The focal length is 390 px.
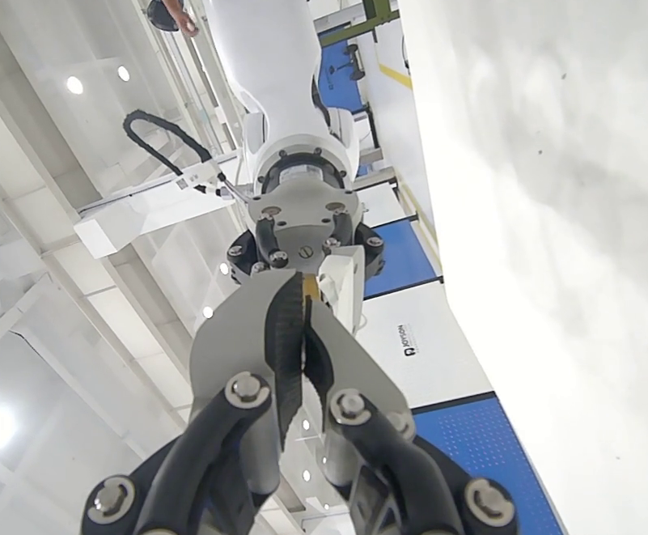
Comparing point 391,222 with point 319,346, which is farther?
point 391,222

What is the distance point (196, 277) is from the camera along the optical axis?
5.111m

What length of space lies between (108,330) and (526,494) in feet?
12.789

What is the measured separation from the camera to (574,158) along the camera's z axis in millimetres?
246

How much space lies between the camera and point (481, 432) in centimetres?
233.1

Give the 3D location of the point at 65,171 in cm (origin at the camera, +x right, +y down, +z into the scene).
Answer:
(-272.7, -101.5, 400.3)

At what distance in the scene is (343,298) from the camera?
0.554ft

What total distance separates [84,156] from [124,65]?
47.32 inches

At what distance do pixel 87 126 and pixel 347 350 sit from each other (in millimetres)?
5182

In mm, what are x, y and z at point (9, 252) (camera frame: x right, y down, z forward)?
(-2671, -144, 3123)

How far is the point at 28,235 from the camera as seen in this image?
3.440 m

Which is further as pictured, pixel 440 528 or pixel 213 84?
pixel 213 84

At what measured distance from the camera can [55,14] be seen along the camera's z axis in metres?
3.835

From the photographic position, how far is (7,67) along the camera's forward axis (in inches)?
141.87

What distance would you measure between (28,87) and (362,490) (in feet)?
16.790

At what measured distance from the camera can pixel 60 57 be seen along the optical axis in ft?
13.063

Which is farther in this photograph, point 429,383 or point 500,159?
point 429,383

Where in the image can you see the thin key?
(309, 289)
